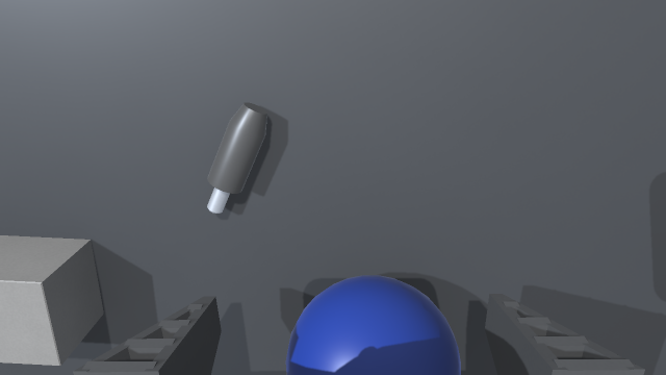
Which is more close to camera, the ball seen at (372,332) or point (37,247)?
The ball seen at (372,332).
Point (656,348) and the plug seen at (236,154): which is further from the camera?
Point (656,348).
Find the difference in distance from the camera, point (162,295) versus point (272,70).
3.2 centimeters.
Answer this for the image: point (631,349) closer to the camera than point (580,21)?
No.
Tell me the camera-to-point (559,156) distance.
15.1 centimeters.
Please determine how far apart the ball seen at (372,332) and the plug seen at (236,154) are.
6.7 centimeters.
